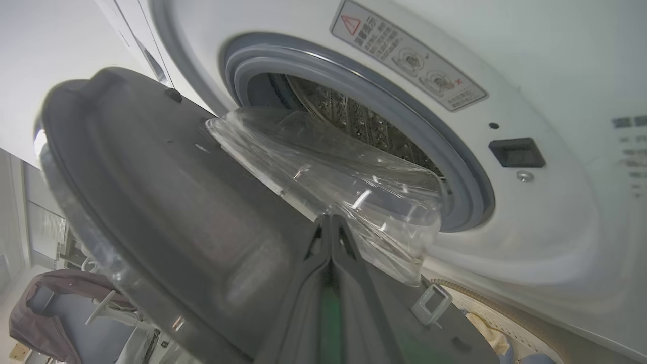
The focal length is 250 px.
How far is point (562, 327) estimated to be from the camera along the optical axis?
31.2 cm

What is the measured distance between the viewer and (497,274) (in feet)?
1.00

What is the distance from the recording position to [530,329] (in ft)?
1.04

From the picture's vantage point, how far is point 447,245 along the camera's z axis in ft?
1.18

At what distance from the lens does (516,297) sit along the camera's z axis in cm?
34.5

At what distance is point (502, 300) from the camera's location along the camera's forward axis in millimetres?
375
